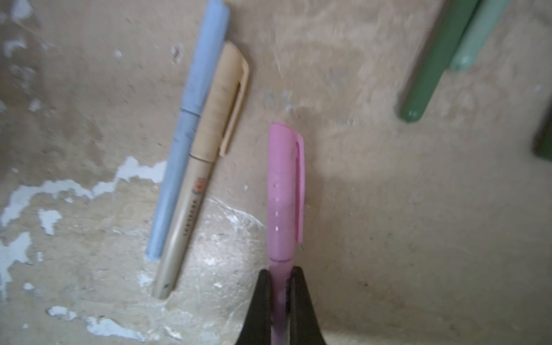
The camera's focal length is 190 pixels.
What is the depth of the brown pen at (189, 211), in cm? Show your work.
Physical size ~ 13.3 cm
Endpoints: (162, 298), (240, 52)
Size in pixels = sqrt((240 - 162)**2 + (298 - 52)**2) = 258 px
Depth = focal length * physical size / size in pixels = 190 * 13.3 / 258 = 9.8 cm
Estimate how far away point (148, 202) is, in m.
0.118
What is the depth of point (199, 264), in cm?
11.5
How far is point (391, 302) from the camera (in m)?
0.105
